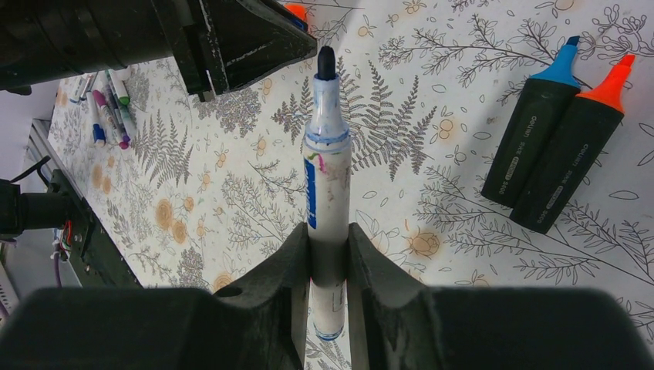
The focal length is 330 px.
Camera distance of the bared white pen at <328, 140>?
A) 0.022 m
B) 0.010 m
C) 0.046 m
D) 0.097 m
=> D
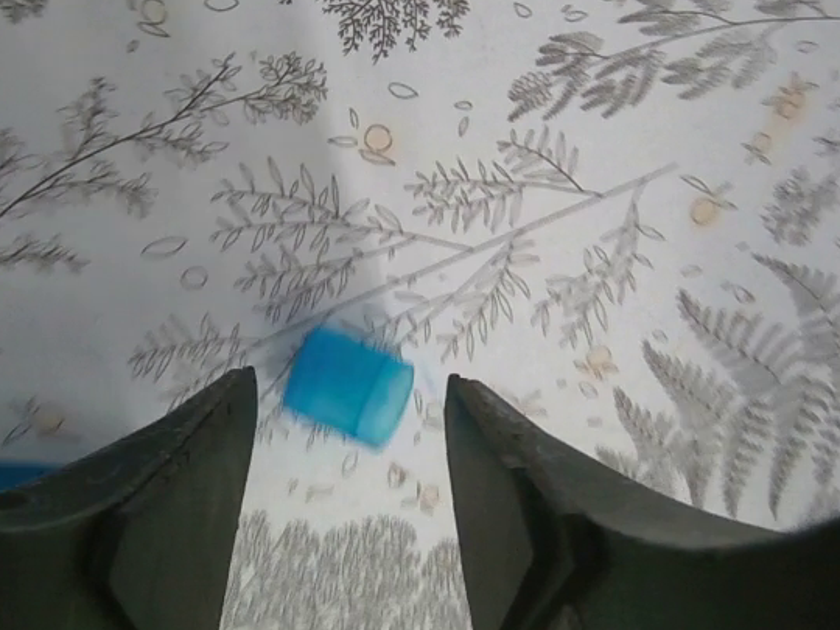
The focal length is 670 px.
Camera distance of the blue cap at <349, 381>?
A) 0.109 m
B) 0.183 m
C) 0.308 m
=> B
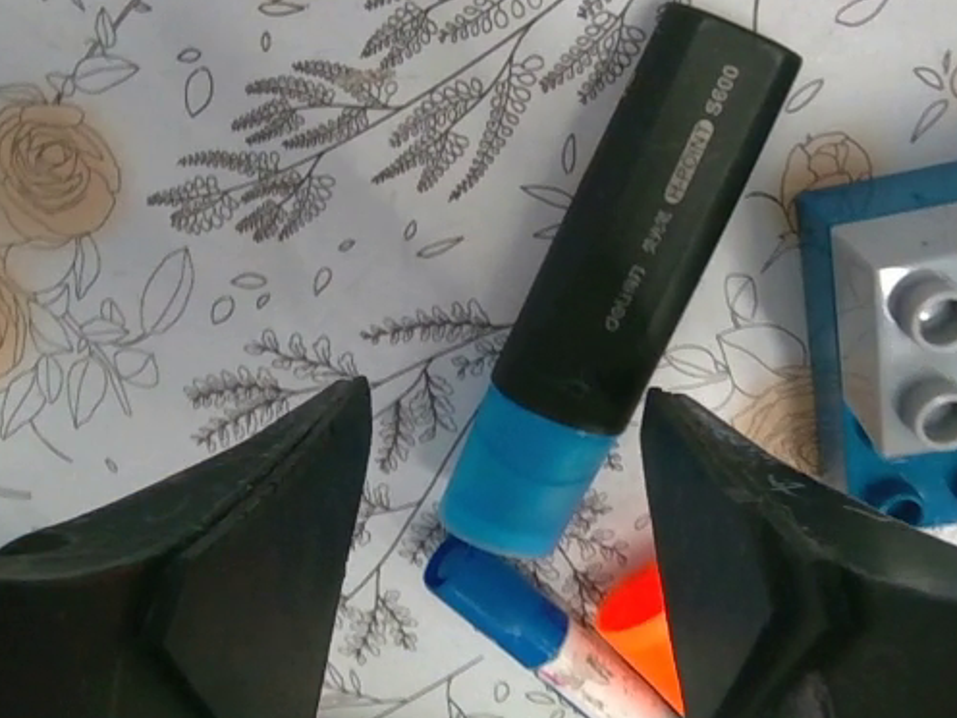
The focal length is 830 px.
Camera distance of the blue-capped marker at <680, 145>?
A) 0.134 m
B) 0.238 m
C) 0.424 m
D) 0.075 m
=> A
